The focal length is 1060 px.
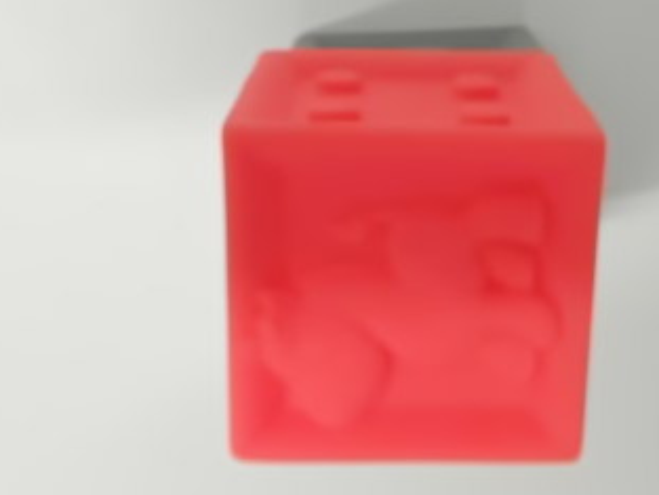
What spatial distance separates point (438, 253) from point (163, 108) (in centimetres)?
12.3

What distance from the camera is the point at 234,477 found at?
28.9cm

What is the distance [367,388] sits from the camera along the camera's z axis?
6.33 inches

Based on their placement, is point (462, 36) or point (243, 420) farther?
point (462, 36)

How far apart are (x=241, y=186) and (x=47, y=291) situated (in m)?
0.140

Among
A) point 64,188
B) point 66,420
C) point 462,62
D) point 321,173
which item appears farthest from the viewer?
point 66,420

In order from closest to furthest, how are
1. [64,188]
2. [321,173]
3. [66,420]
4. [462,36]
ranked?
[321,173], [462,36], [64,188], [66,420]

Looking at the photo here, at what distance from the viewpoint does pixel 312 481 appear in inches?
11.33

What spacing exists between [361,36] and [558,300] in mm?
112

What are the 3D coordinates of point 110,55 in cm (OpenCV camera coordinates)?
(-5.1, -4.5, 25.4)

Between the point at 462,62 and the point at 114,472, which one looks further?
the point at 114,472

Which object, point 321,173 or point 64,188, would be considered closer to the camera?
point 321,173

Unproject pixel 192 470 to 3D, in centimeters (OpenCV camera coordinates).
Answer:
(-3.6, 5.9, 28.9)

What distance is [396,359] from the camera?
6.26 inches

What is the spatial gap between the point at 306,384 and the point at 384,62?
0.210 feet

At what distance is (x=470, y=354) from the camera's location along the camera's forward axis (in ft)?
0.518

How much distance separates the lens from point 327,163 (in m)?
0.148

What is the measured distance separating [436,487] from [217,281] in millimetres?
80

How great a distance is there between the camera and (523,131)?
0.481 feet

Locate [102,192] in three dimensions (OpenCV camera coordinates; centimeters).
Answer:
(-5.5, -1.4, 26.5)

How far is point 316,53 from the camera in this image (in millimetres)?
193

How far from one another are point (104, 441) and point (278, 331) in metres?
0.146

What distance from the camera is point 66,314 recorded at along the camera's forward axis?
0.909ft
